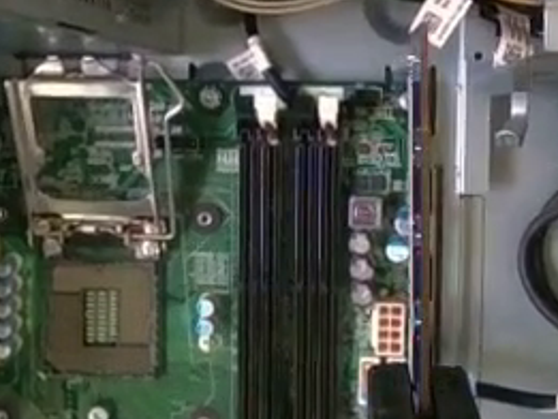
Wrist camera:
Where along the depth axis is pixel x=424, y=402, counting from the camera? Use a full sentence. Measured from the camera, pixel x=424, y=402 is 16 cm away.
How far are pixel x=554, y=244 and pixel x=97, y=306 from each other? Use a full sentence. The straight-line distance between pixel x=554, y=244 and pixel x=97, y=306 is 17 cm.
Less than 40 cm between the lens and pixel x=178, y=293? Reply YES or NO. YES.
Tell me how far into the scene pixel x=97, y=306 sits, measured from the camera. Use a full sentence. From the viewpoint of this photo, pixel x=97, y=306 is 32 cm away.
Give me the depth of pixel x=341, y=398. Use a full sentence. Pixel x=341, y=398 is at a depth of 31 cm.
